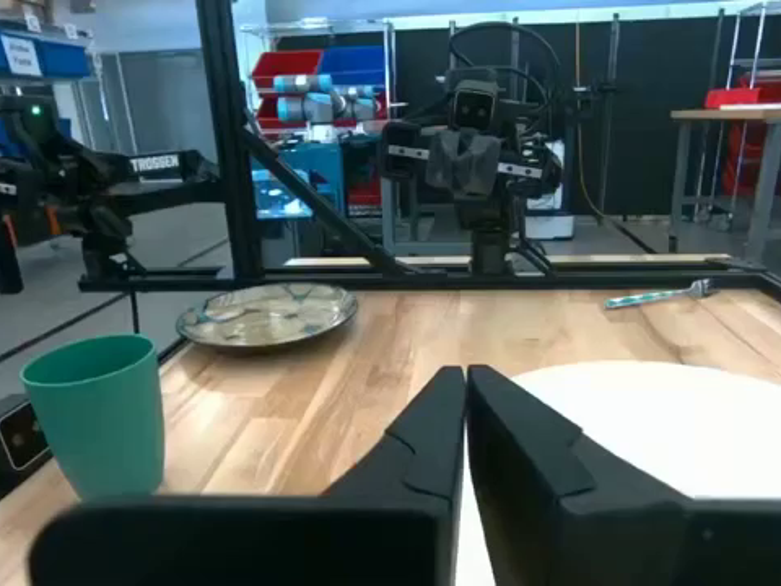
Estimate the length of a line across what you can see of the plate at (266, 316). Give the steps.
Actual size ≈ 21.6 cm
Opposite edges: (178, 328), (357, 303)
Size in the image = √((357 − 178)² + (328 − 303)²) = 181 px
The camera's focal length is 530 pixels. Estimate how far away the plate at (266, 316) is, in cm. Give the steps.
Distance from the camera = focal length × actual size / size in the image = 530 × 21.6 / 181 = 63.2 cm
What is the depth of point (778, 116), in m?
2.523
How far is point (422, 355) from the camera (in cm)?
56.6
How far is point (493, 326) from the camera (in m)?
0.637
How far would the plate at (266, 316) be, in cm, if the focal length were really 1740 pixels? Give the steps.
Distance from the camera = focal length × actual size / size in the image = 1740 × 21.6 / 181 = 207.6 cm
